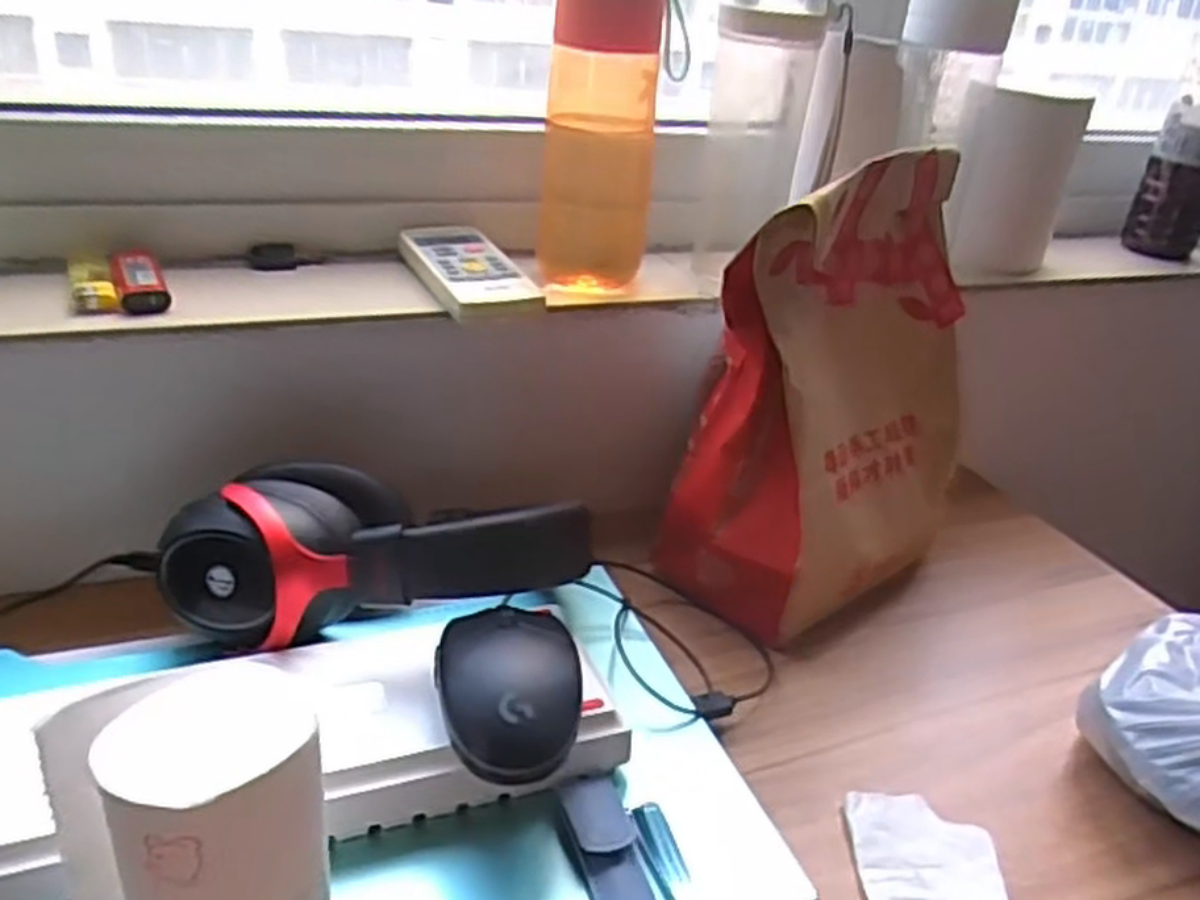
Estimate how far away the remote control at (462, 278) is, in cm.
61.5
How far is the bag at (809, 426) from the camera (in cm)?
61.0
